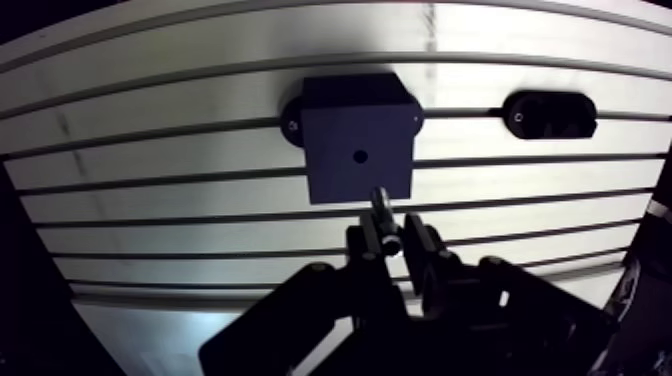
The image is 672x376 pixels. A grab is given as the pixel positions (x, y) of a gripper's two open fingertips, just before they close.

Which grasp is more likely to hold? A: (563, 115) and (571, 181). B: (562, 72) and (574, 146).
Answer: B

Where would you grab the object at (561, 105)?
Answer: [[543, 79], [556, 145]]

